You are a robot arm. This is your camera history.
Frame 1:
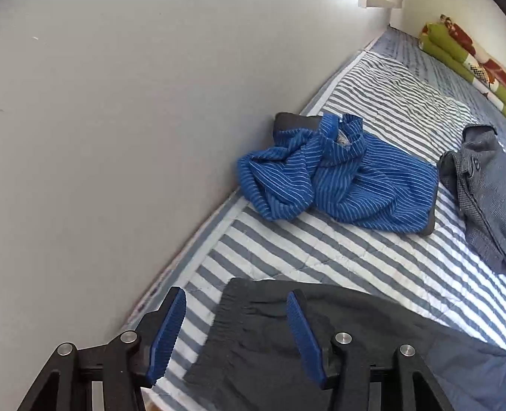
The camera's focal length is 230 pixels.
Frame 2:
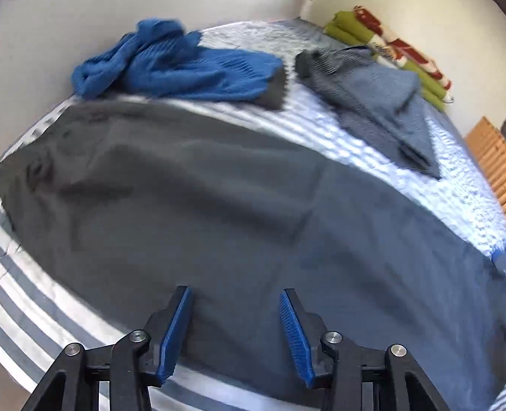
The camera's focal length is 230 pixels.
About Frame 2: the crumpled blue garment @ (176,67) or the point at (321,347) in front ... The point at (321,347).
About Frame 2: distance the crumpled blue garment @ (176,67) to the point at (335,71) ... 0.279 metres.
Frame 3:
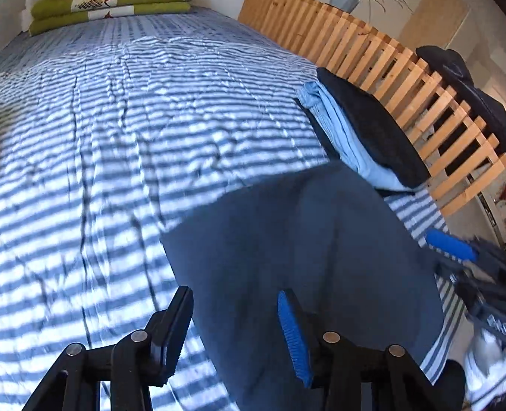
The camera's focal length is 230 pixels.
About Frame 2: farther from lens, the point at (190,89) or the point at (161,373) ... The point at (190,89).
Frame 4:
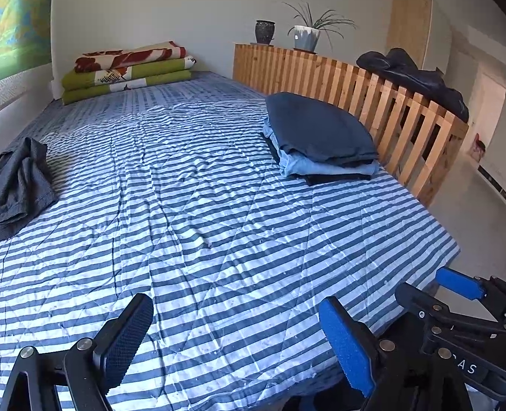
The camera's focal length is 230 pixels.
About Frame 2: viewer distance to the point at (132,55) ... 0.245 metres.
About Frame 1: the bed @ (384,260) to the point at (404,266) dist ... 0.033 metres.
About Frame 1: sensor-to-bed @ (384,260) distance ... 0.255 metres.
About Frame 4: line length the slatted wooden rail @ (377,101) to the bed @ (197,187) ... 0.626 metres.
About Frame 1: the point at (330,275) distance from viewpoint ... 0.252 metres.
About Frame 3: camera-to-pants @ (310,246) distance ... 0.246 metres.
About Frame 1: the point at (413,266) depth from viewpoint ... 0.246 metres.
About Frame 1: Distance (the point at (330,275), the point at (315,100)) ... 0.344 metres.
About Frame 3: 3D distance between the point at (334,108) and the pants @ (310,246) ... 0.304 metres.
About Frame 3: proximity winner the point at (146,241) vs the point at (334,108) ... The point at (146,241).
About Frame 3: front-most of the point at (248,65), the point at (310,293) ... The point at (310,293).
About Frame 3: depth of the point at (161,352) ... 0.061 metres.
